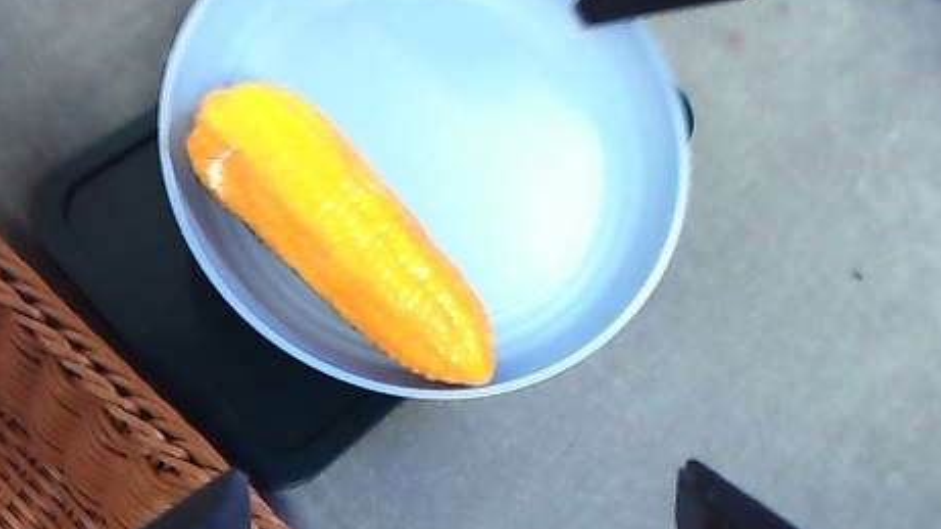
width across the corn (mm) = 45
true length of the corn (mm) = 146
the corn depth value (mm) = 327
